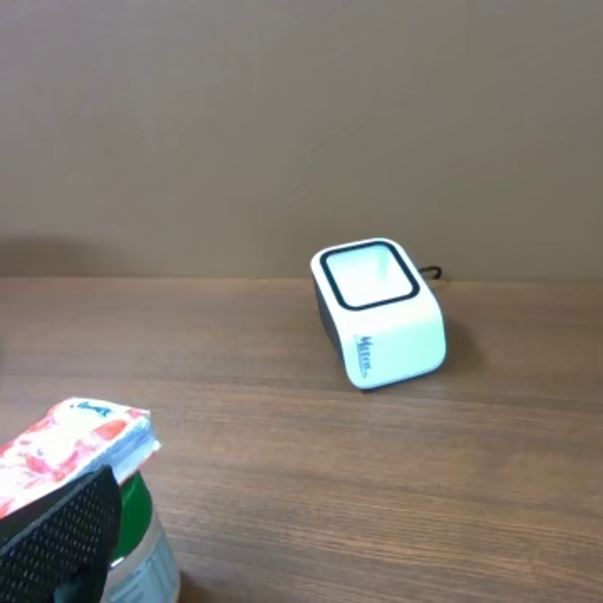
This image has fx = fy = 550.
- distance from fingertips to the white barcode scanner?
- approx. 348 mm
